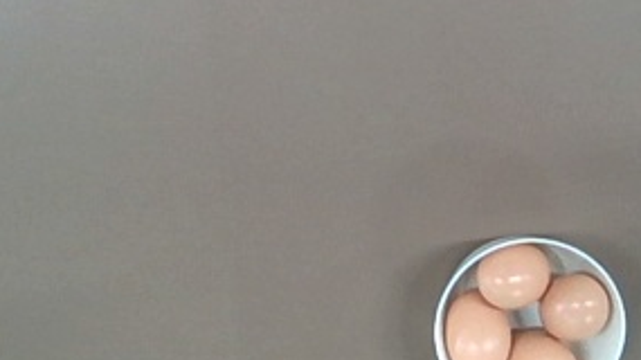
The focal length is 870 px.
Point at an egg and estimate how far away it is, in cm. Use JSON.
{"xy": [477, 331], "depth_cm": 53.6}
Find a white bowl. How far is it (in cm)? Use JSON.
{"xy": [597, 354], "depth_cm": 54.6}
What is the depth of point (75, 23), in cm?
56.0
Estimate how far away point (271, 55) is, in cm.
56.1
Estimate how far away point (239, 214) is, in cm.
57.5
